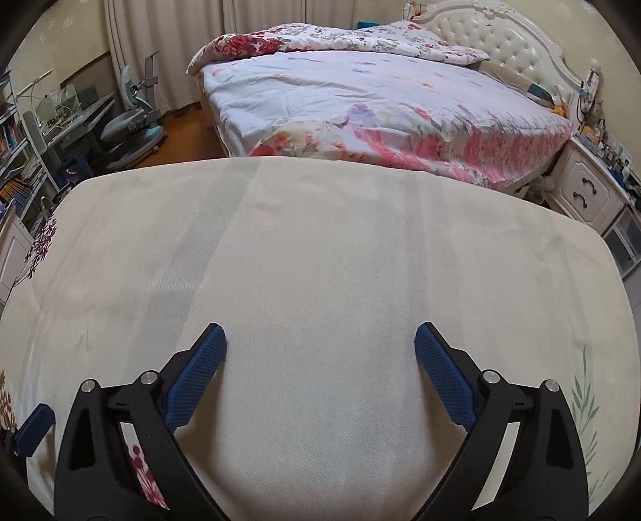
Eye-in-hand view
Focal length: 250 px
Compute the depth of the cream flowered worktop at <321, 261> in camera coordinates.

13.8 centimetres

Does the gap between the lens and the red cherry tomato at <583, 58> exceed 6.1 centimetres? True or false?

I can't see the red cherry tomato here.

For this image, determine the depth of point <442, 207>.

16.4 centimetres

How far does the camera sit from point <394, 396>?

9.7 centimetres

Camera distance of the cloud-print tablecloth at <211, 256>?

I'd need a view that shows the cloud-print tablecloth, and this one doesn't.

